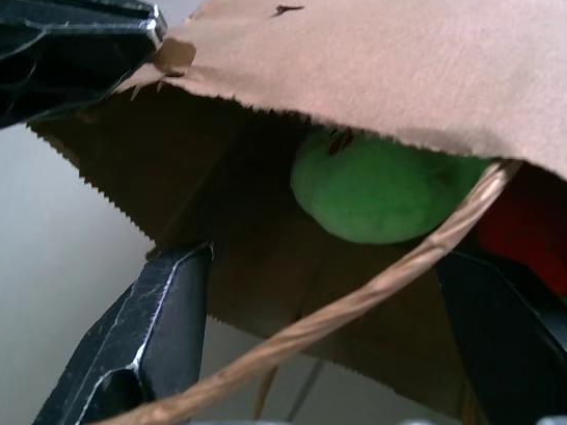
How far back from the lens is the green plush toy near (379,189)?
15.3 centimetres

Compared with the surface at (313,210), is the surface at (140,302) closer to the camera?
Yep

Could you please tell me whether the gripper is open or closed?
The gripper is open.

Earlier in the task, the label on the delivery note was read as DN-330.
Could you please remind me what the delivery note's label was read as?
The delivery note's label was read as DN-330.

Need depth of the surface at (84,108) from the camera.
10.9 centimetres

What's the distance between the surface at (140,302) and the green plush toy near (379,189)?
10.6 centimetres

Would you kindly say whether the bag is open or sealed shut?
The bag is open.

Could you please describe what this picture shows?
Dark gripper fingers surround the mouth of a brown paper bag with a twisted paper handle, and a soft-looking green object and something red are visible inside.

